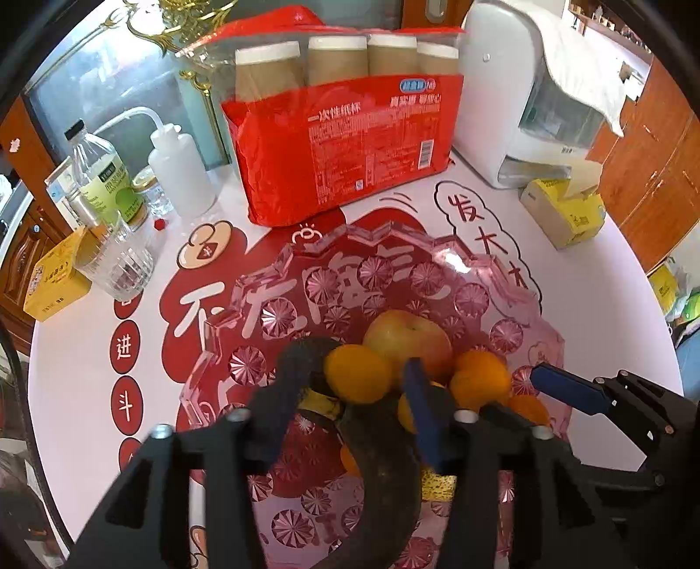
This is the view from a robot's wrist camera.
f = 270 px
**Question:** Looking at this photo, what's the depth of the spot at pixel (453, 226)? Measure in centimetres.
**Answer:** Approximately 30.1 cm.

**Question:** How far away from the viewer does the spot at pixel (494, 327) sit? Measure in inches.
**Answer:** Approximately 7.8 in.

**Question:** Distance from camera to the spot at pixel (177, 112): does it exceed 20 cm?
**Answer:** Yes.

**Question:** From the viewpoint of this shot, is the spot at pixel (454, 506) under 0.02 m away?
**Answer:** No.

